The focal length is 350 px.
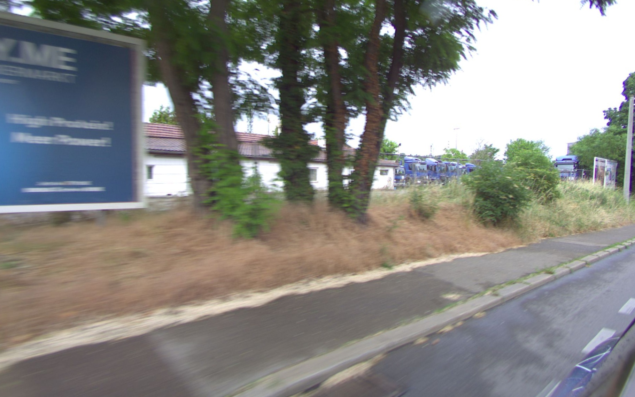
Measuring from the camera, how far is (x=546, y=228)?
486 inches

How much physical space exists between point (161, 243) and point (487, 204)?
9904 millimetres

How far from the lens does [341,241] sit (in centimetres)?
651

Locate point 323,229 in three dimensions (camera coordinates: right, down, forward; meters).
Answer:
(0.12, 0.59, 6.81)

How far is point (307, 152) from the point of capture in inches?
292

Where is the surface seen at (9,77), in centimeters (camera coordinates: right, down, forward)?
(-453, -171, 496)

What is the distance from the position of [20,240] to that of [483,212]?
36.7ft

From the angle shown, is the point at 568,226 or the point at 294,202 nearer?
the point at 294,202

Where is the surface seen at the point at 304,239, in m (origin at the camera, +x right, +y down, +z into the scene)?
(-0.23, 0.70, 6.11)

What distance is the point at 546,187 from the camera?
55.1 feet

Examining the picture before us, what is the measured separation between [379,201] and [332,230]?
4046mm

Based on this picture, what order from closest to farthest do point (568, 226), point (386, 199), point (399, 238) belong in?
point (399, 238)
point (386, 199)
point (568, 226)

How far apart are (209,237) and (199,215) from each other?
60 centimetres

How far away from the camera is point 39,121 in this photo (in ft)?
17.0

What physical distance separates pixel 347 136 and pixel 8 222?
20.7ft

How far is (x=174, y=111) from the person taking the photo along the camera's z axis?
552 cm

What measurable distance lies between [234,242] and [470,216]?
743 centimetres

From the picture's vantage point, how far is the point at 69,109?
5.37 meters

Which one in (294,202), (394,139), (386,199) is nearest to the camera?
(294,202)

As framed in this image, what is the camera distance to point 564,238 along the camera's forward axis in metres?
11.7

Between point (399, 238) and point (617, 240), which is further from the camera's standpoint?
point (617, 240)

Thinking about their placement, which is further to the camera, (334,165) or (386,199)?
(386,199)

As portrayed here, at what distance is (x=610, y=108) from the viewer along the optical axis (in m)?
36.8
